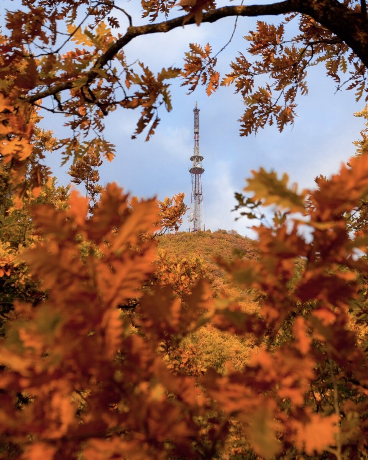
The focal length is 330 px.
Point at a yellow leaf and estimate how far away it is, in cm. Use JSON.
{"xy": [275, 191], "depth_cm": 55.4}
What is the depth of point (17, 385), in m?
0.56
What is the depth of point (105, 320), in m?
0.55
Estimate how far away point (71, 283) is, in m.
0.55
